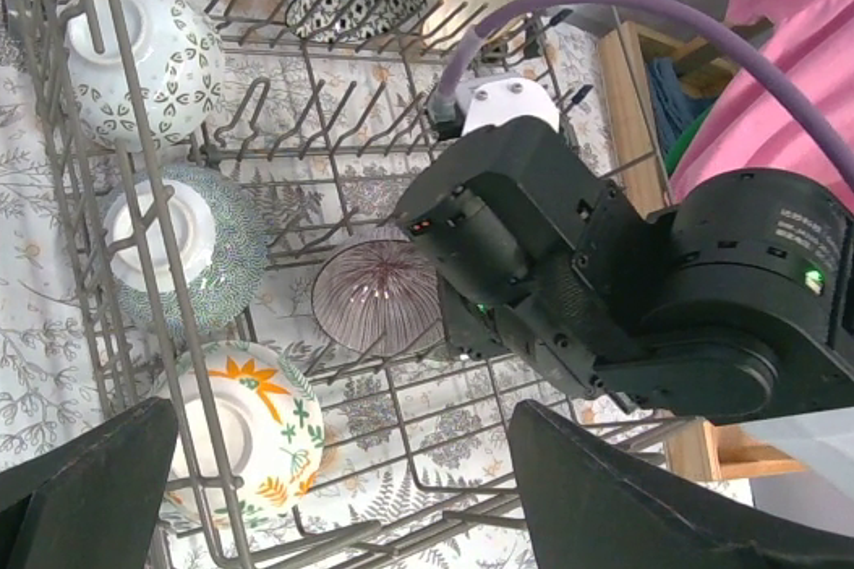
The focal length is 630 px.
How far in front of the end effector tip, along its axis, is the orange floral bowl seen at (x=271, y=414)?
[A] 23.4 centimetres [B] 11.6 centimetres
[B]
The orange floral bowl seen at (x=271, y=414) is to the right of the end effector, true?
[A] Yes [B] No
[B]
